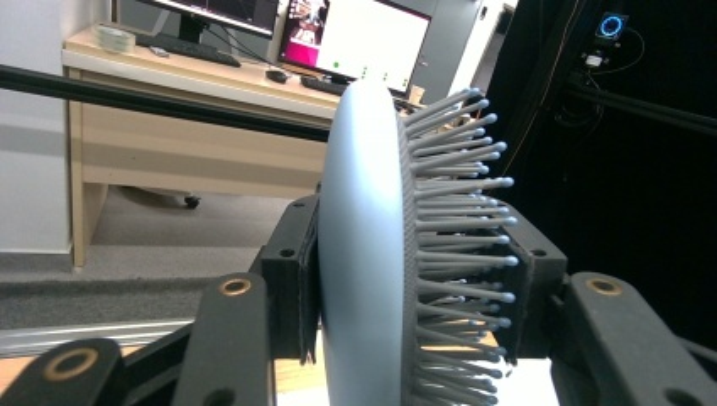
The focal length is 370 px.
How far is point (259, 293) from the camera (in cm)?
6.9
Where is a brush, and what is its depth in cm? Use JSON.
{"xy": [401, 268], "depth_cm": 7.1}
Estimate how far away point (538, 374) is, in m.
0.501
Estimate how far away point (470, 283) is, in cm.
8.5
